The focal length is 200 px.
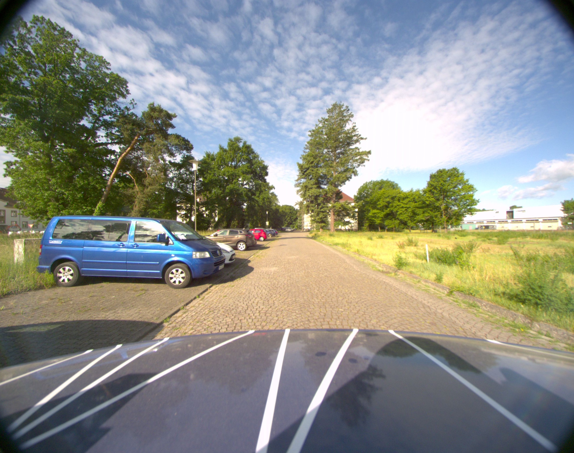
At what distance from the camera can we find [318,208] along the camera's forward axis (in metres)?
47.2

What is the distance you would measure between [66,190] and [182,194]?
15.2m

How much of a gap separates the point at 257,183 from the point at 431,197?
128 feet

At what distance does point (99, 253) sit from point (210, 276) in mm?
2880

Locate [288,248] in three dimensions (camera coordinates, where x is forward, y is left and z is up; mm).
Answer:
(15663, -6, -1512)

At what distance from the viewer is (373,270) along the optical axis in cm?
833

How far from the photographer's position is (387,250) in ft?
46.0

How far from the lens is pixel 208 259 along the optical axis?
18.8 feet

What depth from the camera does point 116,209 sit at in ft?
98.5

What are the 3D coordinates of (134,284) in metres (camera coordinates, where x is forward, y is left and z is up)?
(5.32, 4.07, -1.47)

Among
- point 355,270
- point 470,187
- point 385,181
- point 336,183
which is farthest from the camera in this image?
point 385,181

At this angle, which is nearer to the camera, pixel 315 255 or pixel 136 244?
pixel 136 244

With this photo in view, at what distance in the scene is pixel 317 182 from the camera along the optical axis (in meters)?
45.7

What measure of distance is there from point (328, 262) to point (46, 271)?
951 cm

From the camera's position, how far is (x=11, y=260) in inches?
245

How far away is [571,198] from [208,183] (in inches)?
5091

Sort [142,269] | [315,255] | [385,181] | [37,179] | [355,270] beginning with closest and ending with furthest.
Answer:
[142,269], [355,270], [315,255], [37,179], [385,181]

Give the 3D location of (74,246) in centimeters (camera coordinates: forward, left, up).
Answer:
(535, 568, -46)

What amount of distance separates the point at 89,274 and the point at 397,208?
5033 cm

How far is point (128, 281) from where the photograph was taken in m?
5.32

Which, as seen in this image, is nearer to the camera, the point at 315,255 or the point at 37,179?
the point at 315,255

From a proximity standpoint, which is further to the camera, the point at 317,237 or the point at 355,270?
the point at 317,237

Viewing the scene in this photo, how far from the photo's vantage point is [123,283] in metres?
5.33
